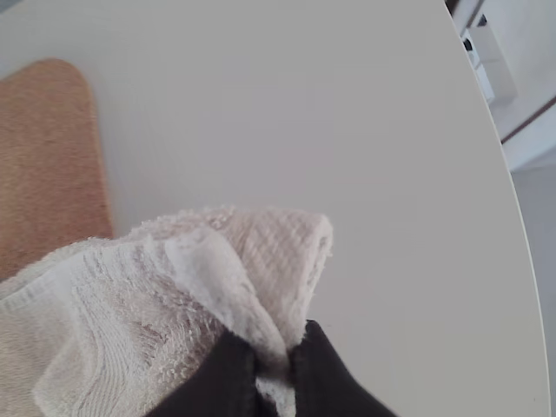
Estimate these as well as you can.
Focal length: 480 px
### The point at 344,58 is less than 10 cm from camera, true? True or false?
false

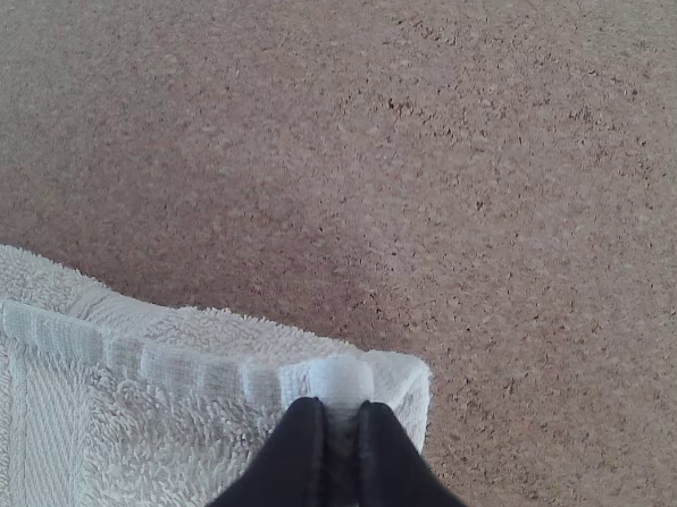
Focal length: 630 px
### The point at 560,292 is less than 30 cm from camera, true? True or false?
true

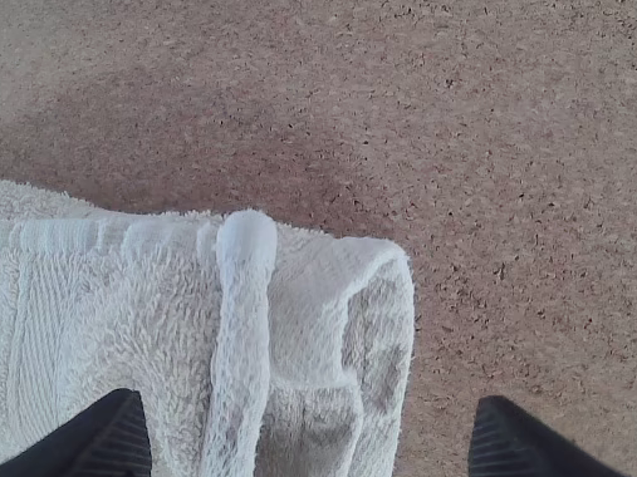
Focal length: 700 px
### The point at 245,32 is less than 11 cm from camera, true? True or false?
false

